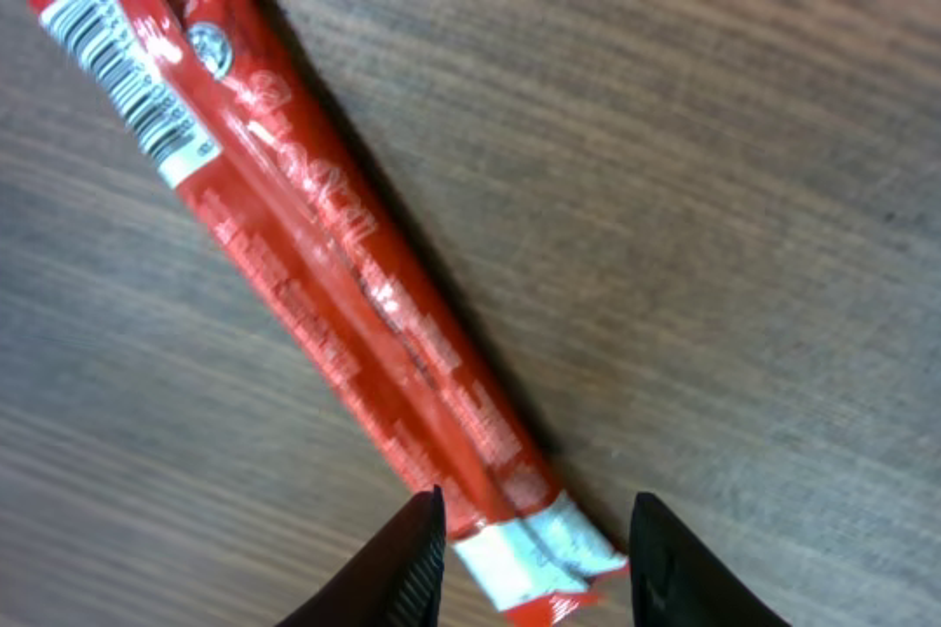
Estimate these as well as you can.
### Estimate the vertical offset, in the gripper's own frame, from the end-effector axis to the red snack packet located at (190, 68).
2.7 inches up

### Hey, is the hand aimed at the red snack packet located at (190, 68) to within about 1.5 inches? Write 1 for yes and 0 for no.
0

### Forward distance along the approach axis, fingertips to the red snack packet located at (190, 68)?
1.0 inches

